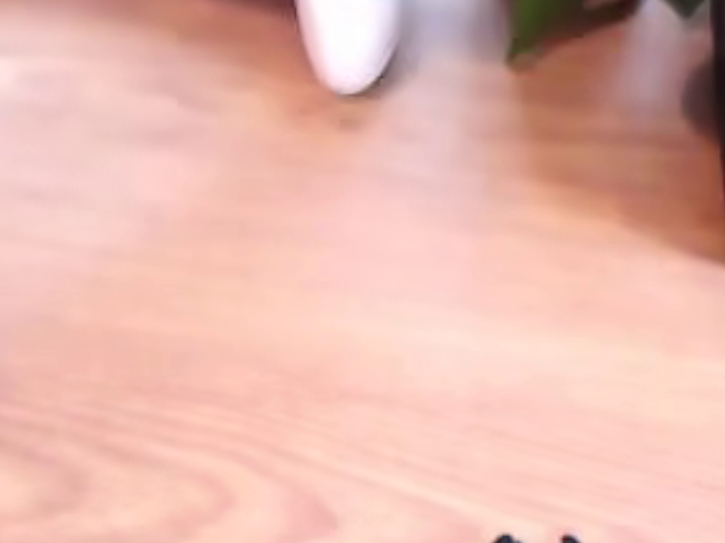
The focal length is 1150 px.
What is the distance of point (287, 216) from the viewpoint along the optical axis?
37.0cm

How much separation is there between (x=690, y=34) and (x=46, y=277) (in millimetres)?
242

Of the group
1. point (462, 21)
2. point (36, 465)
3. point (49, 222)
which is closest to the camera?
point (36, 465)

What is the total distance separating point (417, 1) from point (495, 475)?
0.627 feet

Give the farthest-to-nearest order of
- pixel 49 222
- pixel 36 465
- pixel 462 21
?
1. pixel 462 21
2. pixel 49 222
3. pixel 36 465

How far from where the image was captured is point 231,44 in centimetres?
41.2

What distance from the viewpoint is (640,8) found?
43.0cm

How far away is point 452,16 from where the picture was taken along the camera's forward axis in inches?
16.69

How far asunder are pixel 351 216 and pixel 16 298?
101mm

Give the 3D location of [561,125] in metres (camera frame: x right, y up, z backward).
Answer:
(0.068, 0.051, -0.395)

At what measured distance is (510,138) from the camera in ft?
1.283

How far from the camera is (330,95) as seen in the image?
15.74 inches

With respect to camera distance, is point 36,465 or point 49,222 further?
point 49,222

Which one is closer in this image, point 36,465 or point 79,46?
point 36,465

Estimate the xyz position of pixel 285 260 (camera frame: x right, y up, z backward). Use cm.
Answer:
(-2.3, 0.3, -36.0)

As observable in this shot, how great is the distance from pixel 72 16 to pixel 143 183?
0.078 meters

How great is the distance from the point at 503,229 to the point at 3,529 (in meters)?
0.168

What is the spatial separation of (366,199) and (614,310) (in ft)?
0.287

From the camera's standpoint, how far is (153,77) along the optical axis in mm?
402

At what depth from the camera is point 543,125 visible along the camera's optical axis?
39.5 centimetres

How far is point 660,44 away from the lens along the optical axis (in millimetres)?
419

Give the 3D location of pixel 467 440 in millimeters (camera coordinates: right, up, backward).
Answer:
(30, -48, -325)
